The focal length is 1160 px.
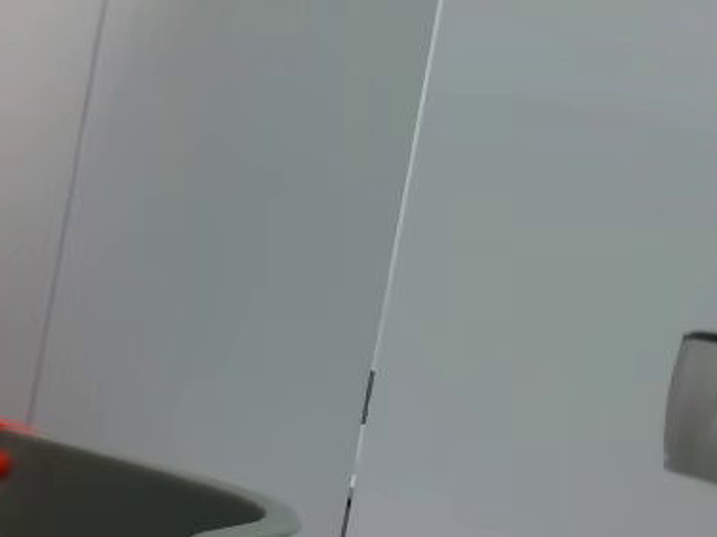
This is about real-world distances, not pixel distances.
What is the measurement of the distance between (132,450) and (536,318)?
1.120ft

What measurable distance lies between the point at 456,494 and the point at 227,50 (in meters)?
0.393

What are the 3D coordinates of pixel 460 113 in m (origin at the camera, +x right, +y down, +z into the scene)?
(0.078, -0.119, 0.887)

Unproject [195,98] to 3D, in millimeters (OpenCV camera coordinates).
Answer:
(-90, -94, 643)

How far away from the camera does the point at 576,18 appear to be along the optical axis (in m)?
0.862

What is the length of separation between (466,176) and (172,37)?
325mm

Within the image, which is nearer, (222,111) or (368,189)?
(222,111)

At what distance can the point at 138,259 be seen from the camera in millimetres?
623

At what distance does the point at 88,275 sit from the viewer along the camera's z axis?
59.1 centimetres

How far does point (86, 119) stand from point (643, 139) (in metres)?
0.433

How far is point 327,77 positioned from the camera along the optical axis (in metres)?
0.762

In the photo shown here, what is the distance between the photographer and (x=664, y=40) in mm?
841

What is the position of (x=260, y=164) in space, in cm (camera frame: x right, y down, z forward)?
(-6.0, -6.4, 71.2)

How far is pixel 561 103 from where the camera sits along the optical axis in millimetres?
862

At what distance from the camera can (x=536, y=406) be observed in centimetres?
85.8

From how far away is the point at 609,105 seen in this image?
0.851 meters

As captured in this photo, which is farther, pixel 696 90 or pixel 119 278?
pixel 696 90

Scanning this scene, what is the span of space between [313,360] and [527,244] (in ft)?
0.608

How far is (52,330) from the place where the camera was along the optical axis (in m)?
0.575

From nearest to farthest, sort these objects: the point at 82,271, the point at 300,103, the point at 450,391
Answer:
the point at 82,271 → the point at 300,103 → the point at 450,391

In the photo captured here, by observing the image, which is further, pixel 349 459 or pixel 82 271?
pixel 349 459

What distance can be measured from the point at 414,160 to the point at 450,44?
0.304 ft

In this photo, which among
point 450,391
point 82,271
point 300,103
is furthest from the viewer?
point 450,391
